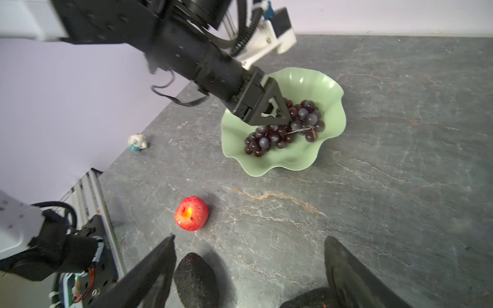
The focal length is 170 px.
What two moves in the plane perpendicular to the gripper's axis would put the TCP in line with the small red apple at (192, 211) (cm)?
Left by 9.4 centimetres, then down by 13.6 centimetres.
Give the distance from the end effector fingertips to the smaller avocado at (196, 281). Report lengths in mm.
197 millimetres.
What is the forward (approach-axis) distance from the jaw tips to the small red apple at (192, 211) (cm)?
15.9 centimetres.
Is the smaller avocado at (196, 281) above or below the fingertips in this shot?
Below.
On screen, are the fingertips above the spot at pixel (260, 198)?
No.
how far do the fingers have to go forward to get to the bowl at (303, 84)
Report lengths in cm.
30.0 centimetres.
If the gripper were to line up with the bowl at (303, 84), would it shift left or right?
Right.
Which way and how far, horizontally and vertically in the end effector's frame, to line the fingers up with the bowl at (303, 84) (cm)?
Right by 11.4 centimetres, then up by 4.0 centimetres.
